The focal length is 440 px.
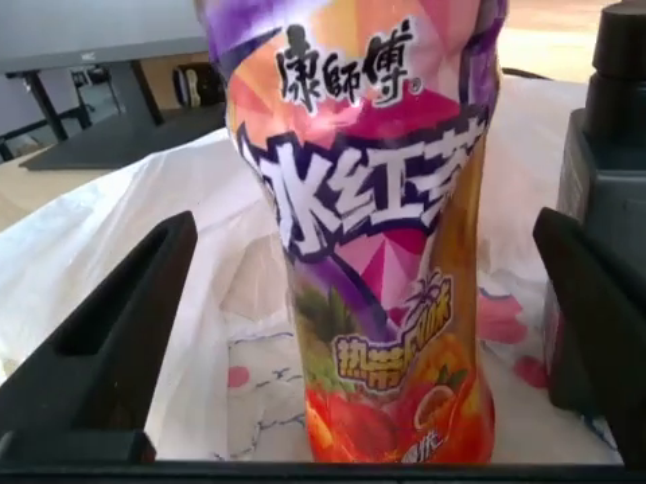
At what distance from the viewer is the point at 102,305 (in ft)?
0.285

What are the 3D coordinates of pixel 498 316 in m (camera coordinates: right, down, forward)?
(0.089, 0.038, 0.219)

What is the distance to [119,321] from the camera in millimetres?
82

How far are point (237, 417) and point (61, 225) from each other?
11.7 centimetres

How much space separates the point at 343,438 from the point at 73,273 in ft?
0.468

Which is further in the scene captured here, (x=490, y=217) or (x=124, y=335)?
(x=490, y=217)

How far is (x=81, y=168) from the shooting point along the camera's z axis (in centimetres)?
54.1

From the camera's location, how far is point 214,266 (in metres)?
0.264

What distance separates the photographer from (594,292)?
95mm

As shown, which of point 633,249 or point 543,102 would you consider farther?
point 543,102

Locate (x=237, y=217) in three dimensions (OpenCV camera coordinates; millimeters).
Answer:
(-51, -15, 268)

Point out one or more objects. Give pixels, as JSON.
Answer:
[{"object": "tea bottle", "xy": [365, 230]}]

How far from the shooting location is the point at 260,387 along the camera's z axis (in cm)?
20.9

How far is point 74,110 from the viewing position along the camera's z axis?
112.1 cm

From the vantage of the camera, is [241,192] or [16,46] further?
[16,46]

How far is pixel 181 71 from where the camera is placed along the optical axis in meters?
0.674

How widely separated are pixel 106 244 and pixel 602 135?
20.4 cm

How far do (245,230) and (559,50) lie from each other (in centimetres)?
34.1
